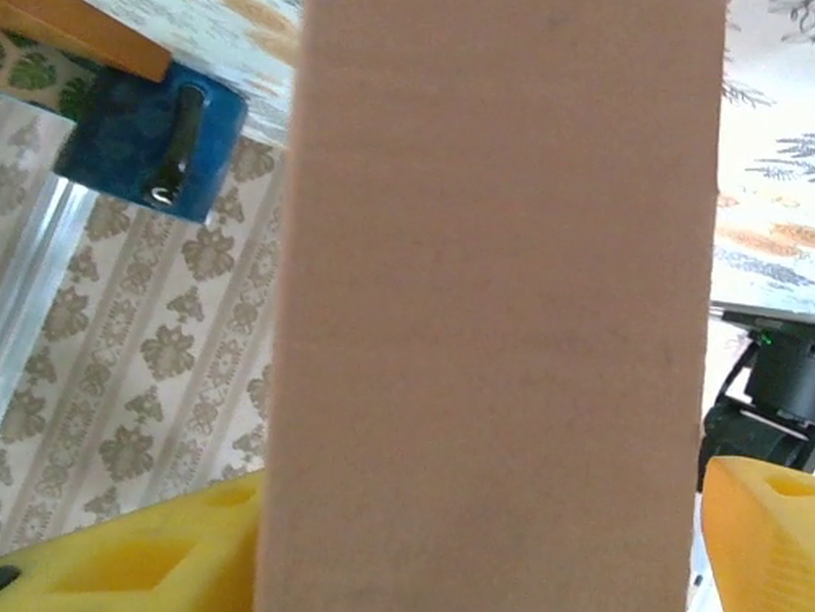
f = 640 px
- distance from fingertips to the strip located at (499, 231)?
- Estimated at 2.1 inches.
